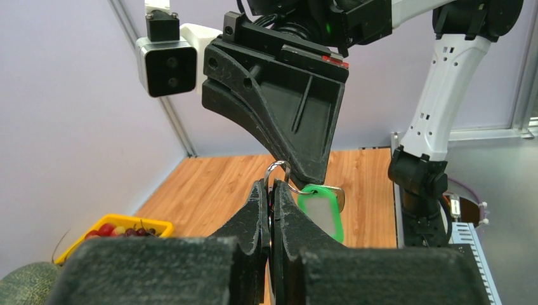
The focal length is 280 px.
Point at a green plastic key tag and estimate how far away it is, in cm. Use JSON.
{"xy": [318, 203], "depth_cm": 14.7}
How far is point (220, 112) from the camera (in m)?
0.215
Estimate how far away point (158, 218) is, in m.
0.760
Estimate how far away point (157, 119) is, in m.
0.933
